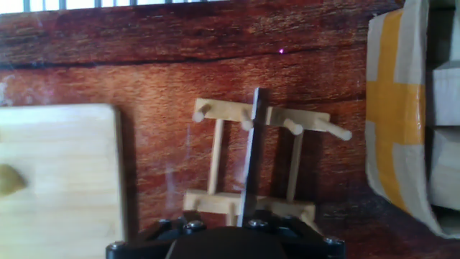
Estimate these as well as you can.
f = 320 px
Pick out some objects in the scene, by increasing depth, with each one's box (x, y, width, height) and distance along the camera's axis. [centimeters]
- cardboard box: [365, 0, 95, 238], 29.7 cm
- yellow-brown round object: [0, 164, 25, 33], 35.6 cm
- wooden cutting board: [0, 104, 126, 155], 37.5 cm

